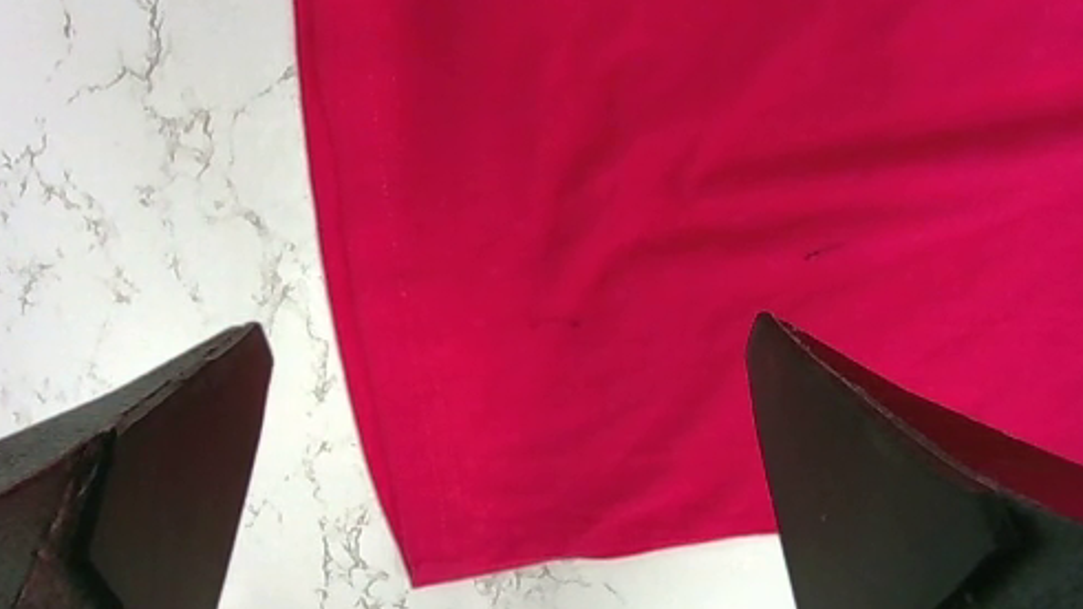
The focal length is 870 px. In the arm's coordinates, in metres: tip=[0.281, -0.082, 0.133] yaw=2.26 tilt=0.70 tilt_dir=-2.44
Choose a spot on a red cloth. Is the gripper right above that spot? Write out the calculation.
Red cloth: pixel (709, 14)
Going straight down, the gripper lands at: (511, 227)
Error right in the image ≈ 0.057 m
Error up in the image ≈ 0.063 m
Image right, in the arm's axes = (cos(yaw), sin(yaw)) = (cos(2.26), sin(2.26)) = (-0.636, 0.772)
Image up, in the arm's axes = (-sin(yaw), cos(yaw)) = (-0.772, -0.636)
Move = error right × image right + error up × image up = 0.057 × (-0.636, 0.772) + 0.063 × (-0.772, -0.636) = (-0.085, 0.004) m
Goal = tip + move = (0.281, -0.082) + (-0.085, 0.004) = (0.196, -0.078) m
Distance to move = √((-0.085)² + 0.004²) = 0.085 m
Lined up (within 0.02 m)? 0.085 ≥ 0.02, so no
